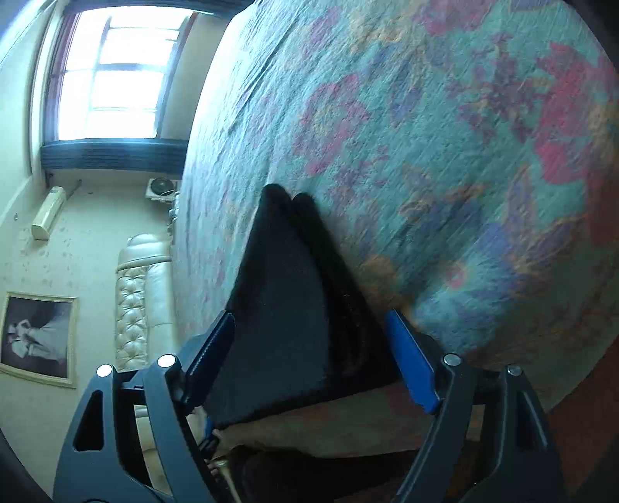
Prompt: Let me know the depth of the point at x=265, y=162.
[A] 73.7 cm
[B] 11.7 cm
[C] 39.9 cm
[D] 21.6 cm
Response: [D]

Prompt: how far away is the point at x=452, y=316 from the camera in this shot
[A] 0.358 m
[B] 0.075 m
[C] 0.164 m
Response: [B]

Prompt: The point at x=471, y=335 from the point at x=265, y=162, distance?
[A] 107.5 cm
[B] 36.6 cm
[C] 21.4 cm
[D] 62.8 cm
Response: [C]

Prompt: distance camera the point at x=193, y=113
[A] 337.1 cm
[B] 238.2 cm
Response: [B]

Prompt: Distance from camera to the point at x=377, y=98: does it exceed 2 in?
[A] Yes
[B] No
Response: [A]

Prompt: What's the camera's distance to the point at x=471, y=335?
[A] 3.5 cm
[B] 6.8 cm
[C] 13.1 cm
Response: [B]

